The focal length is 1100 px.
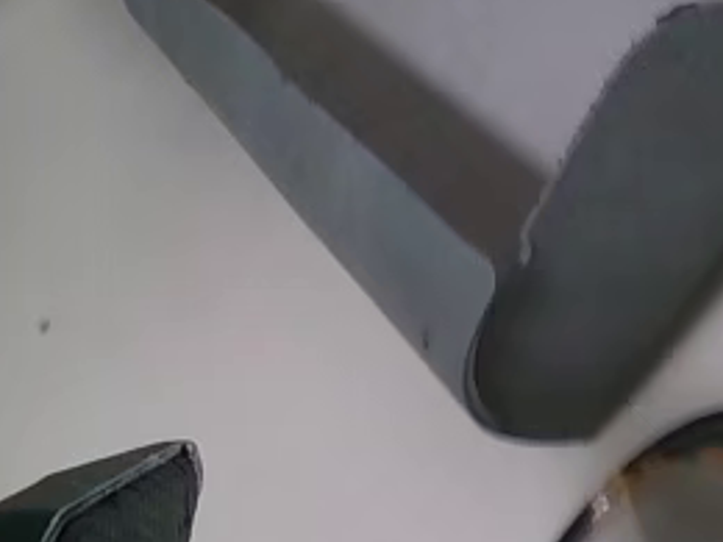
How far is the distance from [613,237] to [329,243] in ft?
0.161

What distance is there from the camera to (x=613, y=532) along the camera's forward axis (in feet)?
0.437

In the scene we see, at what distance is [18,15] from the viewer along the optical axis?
13.74 inches

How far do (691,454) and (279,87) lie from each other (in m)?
0.085

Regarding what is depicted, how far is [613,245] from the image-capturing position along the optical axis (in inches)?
5.08

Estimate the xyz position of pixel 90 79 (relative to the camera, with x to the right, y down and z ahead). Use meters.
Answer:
(-0.068, -0.049, 0.296)

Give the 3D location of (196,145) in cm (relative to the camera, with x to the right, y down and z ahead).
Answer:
(-3.5, -2.7, 24.5)

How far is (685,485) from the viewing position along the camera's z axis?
0.130 metres

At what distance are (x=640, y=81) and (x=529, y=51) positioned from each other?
7.2cm

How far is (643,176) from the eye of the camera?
0.126 meters

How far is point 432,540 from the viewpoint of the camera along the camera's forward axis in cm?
15.0

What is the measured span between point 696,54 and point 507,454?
0.060m

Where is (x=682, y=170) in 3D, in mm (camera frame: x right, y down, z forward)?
(38, -12, 128)

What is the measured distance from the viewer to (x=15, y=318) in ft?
0.836

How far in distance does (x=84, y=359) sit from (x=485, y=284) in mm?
124

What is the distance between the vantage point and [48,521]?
7.5 cm

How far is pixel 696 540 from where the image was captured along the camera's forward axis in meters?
0.125
